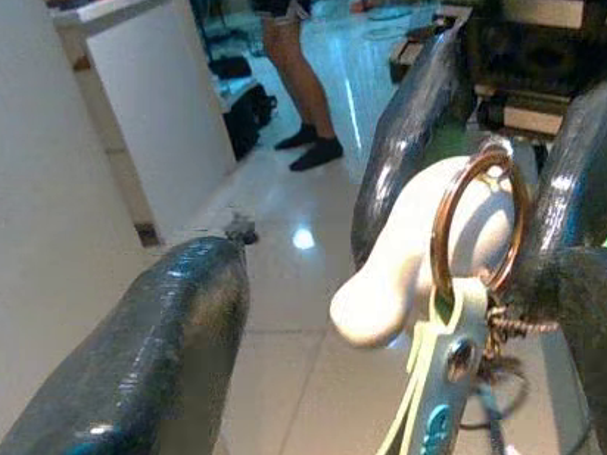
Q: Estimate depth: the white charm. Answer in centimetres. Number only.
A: 10.4
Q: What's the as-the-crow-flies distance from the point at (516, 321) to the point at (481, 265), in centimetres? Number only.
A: 1.2
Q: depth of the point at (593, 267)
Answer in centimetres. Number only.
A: 8.6
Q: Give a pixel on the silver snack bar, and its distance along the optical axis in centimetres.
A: No silver snack bar visible
